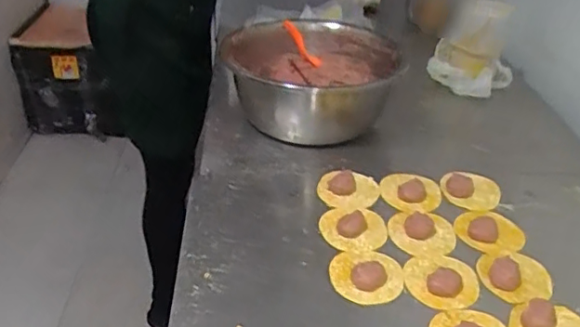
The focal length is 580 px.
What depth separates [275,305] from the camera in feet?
2.00

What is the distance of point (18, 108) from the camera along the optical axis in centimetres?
220.8

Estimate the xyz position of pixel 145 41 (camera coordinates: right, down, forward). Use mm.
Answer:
(-318, -269, 1279)

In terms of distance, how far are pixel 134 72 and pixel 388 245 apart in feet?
2.72

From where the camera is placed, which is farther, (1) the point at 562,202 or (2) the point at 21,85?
(2) the point at 21,85

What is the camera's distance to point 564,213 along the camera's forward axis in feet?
2.58

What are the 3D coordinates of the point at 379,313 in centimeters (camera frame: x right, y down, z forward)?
(9.5, 15.8, 61.3)

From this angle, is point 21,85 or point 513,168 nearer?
point 513,168

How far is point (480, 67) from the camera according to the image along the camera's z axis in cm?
101.6

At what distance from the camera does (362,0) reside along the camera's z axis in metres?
1.37

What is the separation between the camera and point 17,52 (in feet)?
7.23

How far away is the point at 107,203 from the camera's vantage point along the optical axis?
209.0 centimetres

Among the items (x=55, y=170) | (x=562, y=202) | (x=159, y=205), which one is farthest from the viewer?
(x=55, y=170)

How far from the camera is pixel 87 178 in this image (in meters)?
2.16

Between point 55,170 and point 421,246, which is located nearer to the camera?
point 421,246

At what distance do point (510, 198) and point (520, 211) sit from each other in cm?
5.3

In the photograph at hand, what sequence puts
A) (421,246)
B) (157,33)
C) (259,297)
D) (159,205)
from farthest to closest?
1. (159,205)
2. (157,33)
3. (421,246)
4. (259,297)

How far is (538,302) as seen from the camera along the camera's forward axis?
0.62 meters

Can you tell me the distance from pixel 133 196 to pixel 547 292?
166.2cm

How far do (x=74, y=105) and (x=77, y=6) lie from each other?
40.4cm

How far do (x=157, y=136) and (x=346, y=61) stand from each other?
54.4cm

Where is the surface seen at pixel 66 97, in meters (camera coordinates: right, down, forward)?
(-0.864, -0.257, 2.245)

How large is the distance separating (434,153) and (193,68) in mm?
563
